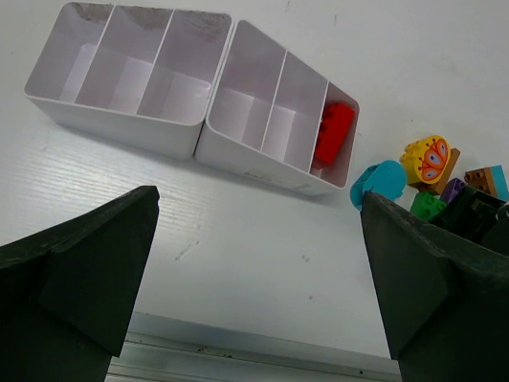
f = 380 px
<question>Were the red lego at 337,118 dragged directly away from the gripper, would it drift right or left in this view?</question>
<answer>Right</answer>
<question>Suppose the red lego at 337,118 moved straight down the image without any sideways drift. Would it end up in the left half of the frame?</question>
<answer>No</answer>
